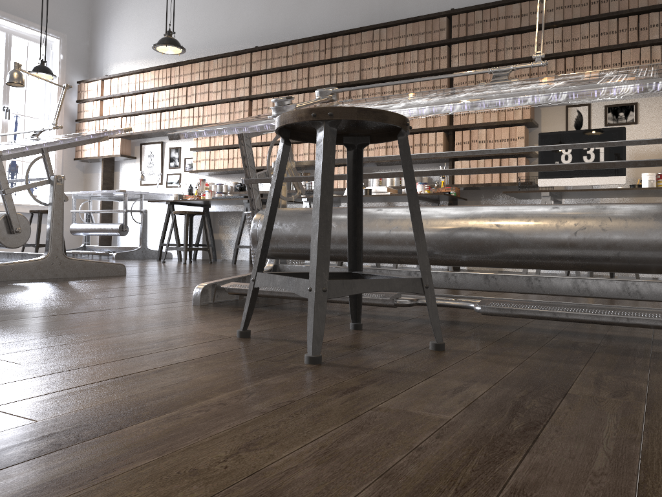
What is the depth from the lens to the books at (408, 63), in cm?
565.5
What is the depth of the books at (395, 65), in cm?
571.9
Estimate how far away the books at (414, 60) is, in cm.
561.6
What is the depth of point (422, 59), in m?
5.55
